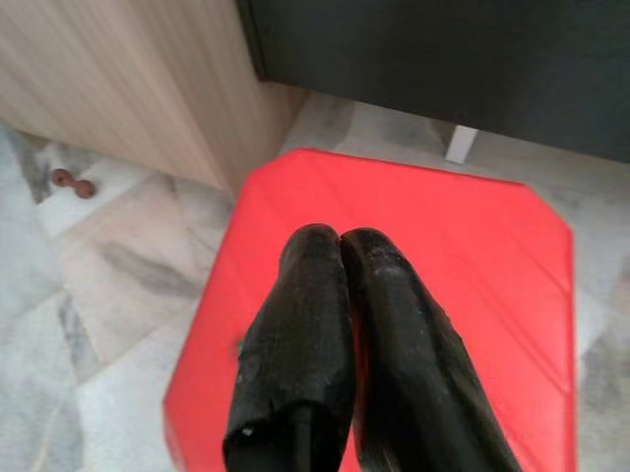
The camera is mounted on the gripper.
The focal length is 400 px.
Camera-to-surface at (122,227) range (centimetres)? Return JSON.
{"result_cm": 85.4}
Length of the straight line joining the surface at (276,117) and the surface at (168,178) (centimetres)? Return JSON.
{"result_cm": 28.8}
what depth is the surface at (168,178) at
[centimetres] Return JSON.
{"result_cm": 89.5}
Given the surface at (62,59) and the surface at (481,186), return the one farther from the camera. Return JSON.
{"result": "surface at (62,59)"}
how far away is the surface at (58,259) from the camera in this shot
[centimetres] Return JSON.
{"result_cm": 83.8}
